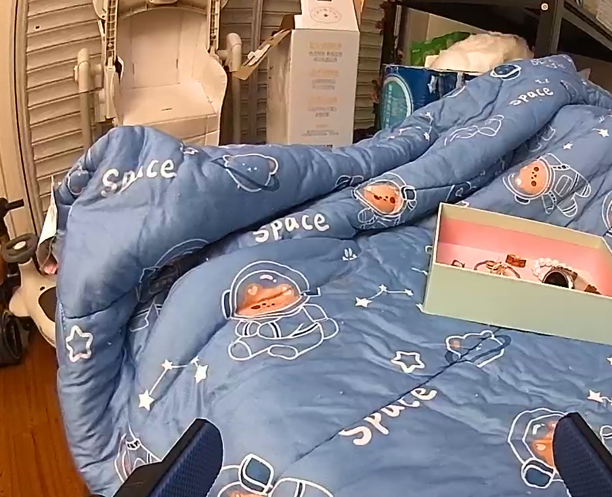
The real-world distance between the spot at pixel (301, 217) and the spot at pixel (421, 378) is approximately 206 mm.
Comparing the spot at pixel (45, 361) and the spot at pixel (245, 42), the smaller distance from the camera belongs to the spot at pixel (45, 361).
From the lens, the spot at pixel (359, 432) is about 216 mm away.
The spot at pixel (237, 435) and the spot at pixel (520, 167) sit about 461 mm from each other.
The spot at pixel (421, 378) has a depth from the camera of 264 mm.
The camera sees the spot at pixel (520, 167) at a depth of 480 mm.
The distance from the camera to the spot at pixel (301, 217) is 411 mm.
